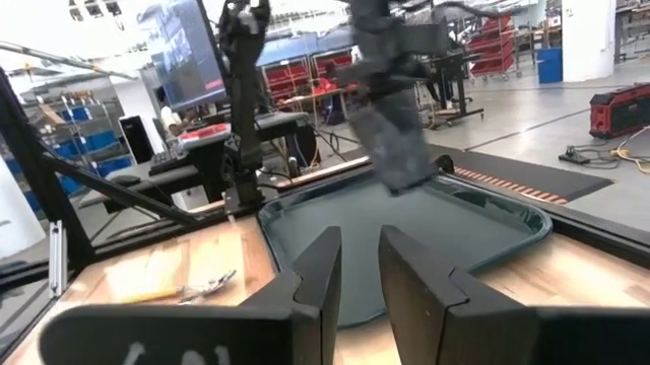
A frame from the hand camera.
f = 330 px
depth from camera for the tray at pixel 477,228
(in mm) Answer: 482
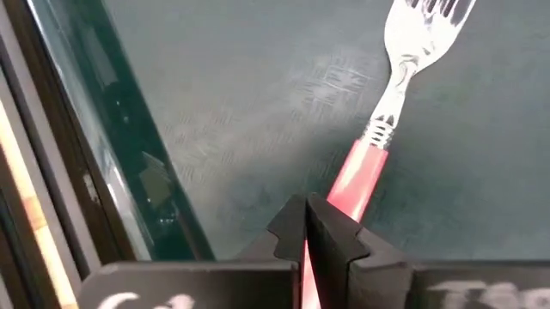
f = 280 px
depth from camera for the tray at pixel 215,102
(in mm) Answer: 133
